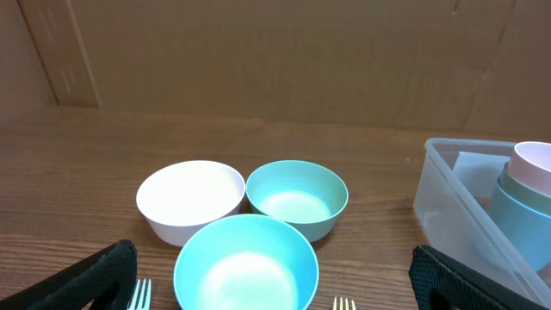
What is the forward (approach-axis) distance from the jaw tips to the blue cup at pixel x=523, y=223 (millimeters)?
In the pointing direction, the distance still to close between the jaws and the blue cup at pixel x=523, y=223 is 134 mm.
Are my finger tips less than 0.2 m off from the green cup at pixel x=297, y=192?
no
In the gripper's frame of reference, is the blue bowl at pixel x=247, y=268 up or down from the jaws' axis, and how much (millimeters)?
For the arm to point straight at the blue bowl at pixel x=247, y=268, its up/down shift in the gripper's frame is 151 mm down.
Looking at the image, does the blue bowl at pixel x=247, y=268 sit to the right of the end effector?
no
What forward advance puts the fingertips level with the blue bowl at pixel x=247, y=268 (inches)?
The approach depth from the fingertips to the blue bowl at pixel x=247, y=268 is about 5 in.
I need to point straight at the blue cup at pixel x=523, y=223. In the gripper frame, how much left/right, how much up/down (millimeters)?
The in-plane displacement from the gripper axis to the blue cup at pixel x=523, y=223 amounts to 230 mm right and 98 mm down.
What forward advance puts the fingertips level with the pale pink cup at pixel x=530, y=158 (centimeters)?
Looking down the gripper's axis, the fingertips are behind the pale pink cup at pixel x=530, y=158 by 16 cm.
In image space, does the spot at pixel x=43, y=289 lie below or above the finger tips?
The spot at pixel x=43, y=289 appears below the finger tips in the shot.
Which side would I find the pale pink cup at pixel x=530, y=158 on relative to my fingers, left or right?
Relative to my fingers, the pale pink cup at pixel x=530, y=158 is on my right.
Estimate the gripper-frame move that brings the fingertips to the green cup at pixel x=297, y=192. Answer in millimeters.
The fingertips will meet the green cup at pixel x=297, y=192 after a gripper-frame move of 29 mm right, 143 mm down and 254 mm forward.
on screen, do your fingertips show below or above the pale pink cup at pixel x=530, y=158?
The fingertips appear below the pale pink cup at pixel x=530, y=158 in the photo.
